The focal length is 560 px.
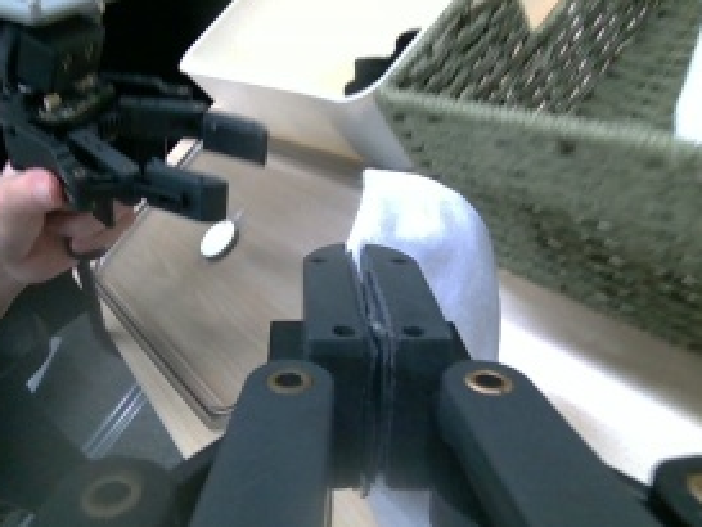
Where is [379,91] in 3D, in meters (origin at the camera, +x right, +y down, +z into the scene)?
(0.011, -0.072, 0.233)

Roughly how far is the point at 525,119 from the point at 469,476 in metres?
0.14

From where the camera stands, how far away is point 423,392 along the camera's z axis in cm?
8.2

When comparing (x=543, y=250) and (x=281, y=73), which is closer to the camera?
(x=543, y=250)

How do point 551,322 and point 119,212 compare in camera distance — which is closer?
point 551,322

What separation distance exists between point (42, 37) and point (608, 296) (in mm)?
286

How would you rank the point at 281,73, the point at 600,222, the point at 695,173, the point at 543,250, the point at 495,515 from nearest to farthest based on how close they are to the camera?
1. the point at 495,515
2. the point at 695,173
3. the point at 600,222
4. the point at 543,250
5. the point at 281,73

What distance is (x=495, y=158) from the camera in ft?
0.70

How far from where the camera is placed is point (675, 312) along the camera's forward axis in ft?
0.71

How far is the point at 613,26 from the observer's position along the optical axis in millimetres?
316

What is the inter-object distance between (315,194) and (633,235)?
0.847 feet

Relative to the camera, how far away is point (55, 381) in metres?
1.54

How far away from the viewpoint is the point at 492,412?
0.07 m

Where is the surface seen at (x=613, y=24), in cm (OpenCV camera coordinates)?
(14.3, -13.1, 31.5)

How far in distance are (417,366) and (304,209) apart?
0.34 metres

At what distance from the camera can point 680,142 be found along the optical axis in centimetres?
15.0

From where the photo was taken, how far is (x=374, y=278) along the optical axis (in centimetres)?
10.2

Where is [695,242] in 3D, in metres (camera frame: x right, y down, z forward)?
(0.102, -0.006, 0.175)

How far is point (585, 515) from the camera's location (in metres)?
0.05

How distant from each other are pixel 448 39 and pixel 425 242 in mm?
146

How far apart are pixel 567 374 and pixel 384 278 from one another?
0.18 m

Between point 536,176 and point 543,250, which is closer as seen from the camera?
point 536,176

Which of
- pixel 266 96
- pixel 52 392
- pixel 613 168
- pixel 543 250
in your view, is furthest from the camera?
pixel 52 392
